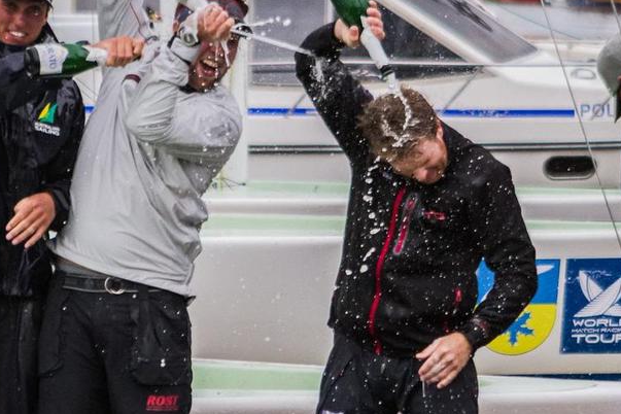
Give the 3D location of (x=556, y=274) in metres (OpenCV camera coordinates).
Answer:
(1.07, 0.29, 11.12)

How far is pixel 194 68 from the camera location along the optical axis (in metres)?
6.84

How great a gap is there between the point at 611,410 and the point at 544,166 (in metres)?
9.32

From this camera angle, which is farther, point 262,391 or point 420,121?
point 262,391

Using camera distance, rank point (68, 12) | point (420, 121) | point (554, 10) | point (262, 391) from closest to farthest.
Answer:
point (420, 121), point (262, 391), point (68, 12), point (554, 10)

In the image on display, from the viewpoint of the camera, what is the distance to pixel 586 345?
11.3 meters

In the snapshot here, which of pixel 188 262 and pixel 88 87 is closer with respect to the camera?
pixel 188 262

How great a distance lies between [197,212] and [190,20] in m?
0.69

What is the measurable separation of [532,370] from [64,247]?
4.75m

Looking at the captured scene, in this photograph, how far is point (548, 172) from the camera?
18160 mm

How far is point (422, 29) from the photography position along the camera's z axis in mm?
18135

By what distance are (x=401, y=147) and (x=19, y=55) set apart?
3.33ft

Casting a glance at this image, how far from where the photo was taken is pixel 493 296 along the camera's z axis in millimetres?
6703

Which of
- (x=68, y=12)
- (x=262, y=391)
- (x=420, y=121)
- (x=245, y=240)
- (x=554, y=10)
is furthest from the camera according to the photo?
(x=554, y=10)

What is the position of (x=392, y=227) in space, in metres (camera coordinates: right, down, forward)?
(0.22, 0.05, 6.71)

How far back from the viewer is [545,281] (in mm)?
11129

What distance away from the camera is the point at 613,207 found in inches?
538

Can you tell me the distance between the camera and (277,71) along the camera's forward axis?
18405 mm

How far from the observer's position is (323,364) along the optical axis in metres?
11.0

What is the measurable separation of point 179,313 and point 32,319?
40cm

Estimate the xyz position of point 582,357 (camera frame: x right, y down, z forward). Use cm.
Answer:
(119, 66, 1128)

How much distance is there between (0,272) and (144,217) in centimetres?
40

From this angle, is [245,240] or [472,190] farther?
[245,240]
